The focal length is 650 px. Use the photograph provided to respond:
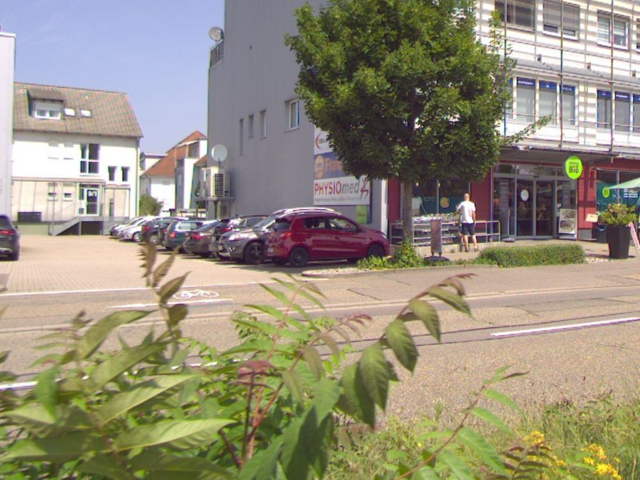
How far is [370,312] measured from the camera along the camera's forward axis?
1007cm

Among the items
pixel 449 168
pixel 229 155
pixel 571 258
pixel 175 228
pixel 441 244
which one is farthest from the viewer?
pixel 229 155

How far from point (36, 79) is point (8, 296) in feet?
166

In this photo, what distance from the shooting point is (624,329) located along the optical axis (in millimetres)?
8067

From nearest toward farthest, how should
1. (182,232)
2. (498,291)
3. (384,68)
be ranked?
(498,291)
(384,68)
(182,232)

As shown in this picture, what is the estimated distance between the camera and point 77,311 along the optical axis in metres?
10.4

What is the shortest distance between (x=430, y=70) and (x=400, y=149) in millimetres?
2024

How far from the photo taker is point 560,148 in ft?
75.1

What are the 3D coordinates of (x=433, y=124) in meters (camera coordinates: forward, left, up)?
(14.63, -2.61, 2.54)

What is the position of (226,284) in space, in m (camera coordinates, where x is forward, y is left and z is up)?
(13.03, 1.77, -0.81)

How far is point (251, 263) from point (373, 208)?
18.4 ft

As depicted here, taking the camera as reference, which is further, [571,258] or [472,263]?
[571,258]

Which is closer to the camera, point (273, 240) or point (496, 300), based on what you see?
point (496, 300)

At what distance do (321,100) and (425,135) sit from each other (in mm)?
2513

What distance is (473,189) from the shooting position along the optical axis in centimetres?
2360

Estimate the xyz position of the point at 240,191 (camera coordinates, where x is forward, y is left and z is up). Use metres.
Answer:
(36.64, 4.27, 2.58)

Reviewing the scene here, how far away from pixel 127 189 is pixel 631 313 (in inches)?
1911

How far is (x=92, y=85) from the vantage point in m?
58.7

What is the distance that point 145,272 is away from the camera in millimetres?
15482

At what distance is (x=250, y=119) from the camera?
1406 inches

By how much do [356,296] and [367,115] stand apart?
4870mm

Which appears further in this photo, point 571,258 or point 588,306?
point 571,258

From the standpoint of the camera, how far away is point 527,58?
2374 cm
